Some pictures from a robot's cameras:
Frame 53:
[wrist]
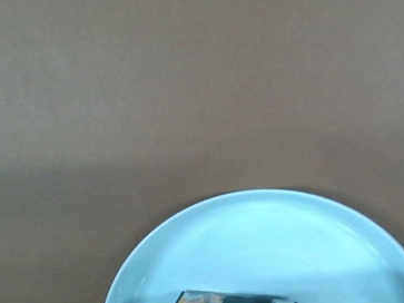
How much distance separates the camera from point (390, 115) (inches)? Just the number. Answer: 8.7
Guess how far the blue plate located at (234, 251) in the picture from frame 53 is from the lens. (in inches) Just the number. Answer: 9.2
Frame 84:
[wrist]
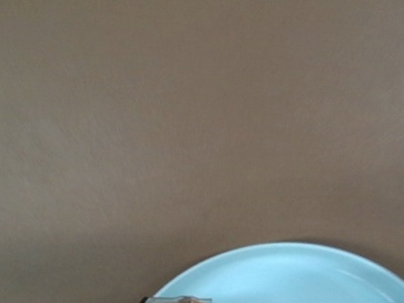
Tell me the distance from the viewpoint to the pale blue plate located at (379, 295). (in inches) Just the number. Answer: 8.0
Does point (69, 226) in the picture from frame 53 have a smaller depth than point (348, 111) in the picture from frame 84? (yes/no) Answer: no
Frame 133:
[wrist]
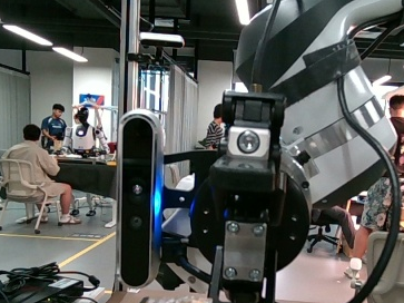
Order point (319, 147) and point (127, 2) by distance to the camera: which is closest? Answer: point (319, 147)
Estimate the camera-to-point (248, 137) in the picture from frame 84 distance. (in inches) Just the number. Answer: 8.9
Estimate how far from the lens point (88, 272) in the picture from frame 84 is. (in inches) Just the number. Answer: 9.3
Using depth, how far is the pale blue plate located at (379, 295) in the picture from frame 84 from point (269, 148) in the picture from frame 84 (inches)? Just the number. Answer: 3.7
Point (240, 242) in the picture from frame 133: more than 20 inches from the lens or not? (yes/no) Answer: no
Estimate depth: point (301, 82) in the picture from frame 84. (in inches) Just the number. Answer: 8.8
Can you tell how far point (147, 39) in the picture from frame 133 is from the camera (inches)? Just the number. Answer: 48.9
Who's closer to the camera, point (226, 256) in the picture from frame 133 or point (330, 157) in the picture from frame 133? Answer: point (226, 256) in the picture from frame 133
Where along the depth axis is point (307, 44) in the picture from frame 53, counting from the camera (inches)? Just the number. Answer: 8.9
